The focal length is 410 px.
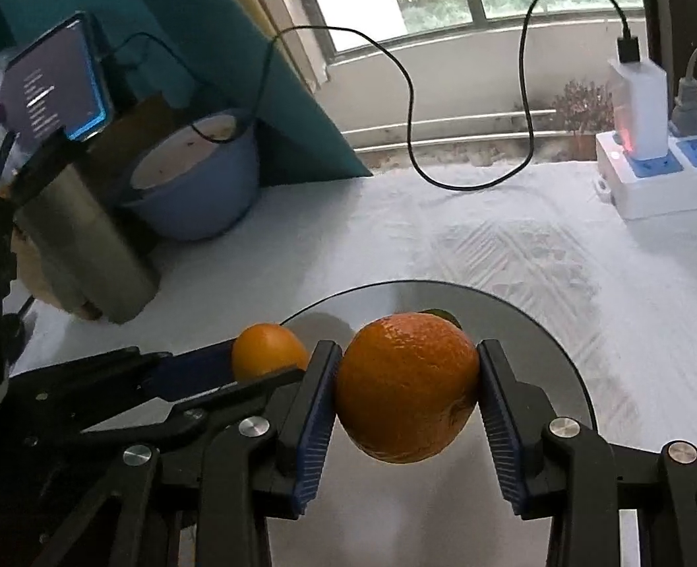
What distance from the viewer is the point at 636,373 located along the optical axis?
14.5 cm

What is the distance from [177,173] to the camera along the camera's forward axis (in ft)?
1.31

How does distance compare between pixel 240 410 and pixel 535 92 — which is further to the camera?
pixel 535 92

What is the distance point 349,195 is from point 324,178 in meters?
0.04

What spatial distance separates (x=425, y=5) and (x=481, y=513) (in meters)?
1.89

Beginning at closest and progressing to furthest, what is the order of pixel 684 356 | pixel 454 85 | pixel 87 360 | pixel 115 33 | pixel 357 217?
1. pixel 684 356
2. pixel 87 360
3. pixel 357 217
4. pixel 115 33
5. pixel 454 85

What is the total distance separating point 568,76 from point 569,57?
0.09m

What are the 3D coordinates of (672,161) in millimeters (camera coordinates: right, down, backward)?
(196, -71, -180)

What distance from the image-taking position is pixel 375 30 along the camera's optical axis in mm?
1658

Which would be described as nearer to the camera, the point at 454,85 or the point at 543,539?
the point at 543,539

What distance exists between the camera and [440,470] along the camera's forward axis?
15.4 centimetres

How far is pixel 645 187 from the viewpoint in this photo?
18.5 cm

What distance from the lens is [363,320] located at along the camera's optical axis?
20.5 centimetres

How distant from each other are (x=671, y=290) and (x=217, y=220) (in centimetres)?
35.4

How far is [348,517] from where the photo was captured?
0.16m

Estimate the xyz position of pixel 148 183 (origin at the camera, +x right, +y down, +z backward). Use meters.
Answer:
(-0.204, -0.094, -0.365)

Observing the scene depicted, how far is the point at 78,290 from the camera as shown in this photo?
0.33m
